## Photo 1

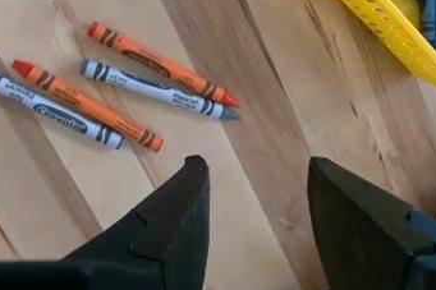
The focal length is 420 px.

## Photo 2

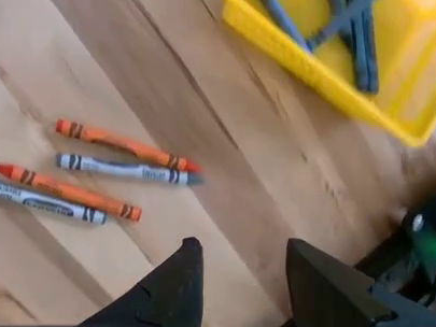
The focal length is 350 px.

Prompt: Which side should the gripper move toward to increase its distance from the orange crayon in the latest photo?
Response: right

